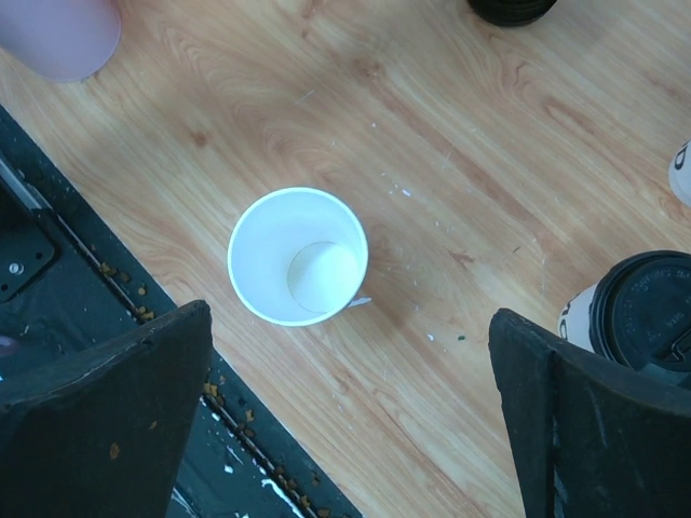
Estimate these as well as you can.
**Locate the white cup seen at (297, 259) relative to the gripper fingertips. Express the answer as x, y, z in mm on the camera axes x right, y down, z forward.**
[-54, -15, 245]

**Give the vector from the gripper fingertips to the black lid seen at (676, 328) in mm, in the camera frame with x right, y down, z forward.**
[181, 23, 112]

